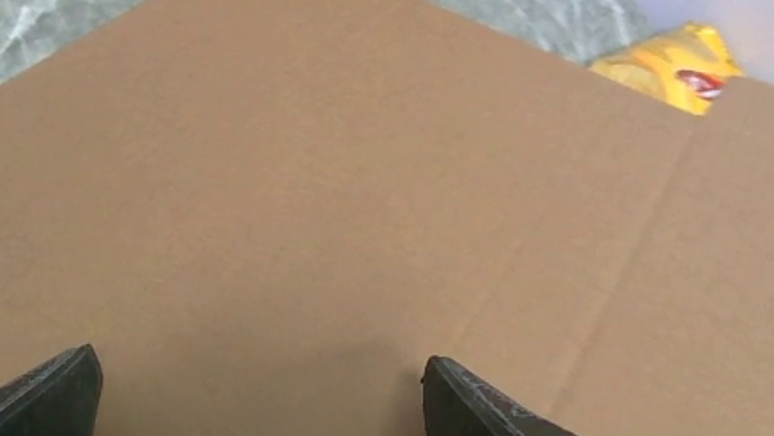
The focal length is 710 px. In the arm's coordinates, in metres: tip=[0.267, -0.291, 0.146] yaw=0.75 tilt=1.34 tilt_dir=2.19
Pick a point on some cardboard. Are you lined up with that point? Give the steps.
Cardboard: pixel (294, 182)
Where the gripper would land if lowered straight down: (230, 384)
Gap right in the image ≈ 0.020 m
Gap up in the image ≈ 0.064 m
Image right, in the arm's axes = (cos(yaw), sin(yaw)) = (cos(0.75), sin(0.75)) = (0.732, 0.682)
Image up, in the arm's axes = (-sin(yaw), cos(yaw)) = (-0.682, 0.732)
Move = gap right · image right + gap up · image up = 0.020 · (0.732, 0.682) + 0.064 · (-0.682, 0.732) = (-0.029, 0.060) m
Target = tip + move = (0.267, -0.291) + (-0.029, 0.060) = (0.238, -0.231) m
Distance to move = √((-0.029)² + 0.060²) = 0.067 m
Lined up (within 0.02 m)? 0.067 ≥ 0.02, so no
